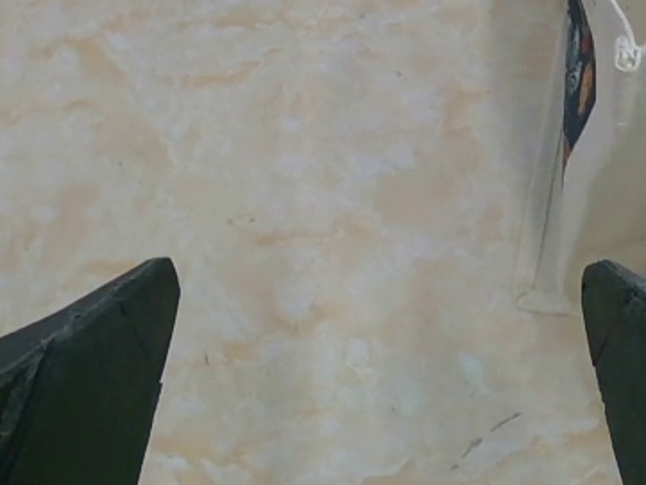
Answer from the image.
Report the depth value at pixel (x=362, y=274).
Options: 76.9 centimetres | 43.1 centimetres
43.1 centimetres
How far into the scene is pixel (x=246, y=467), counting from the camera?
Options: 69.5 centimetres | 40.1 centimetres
40.1 centimetres
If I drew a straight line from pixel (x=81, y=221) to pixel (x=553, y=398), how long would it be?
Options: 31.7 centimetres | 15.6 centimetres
31.7 centimetres
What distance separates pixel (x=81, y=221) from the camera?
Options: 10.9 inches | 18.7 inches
18.7 inches
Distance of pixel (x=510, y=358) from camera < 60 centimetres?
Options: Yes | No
Yes
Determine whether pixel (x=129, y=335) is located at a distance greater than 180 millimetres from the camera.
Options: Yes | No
No
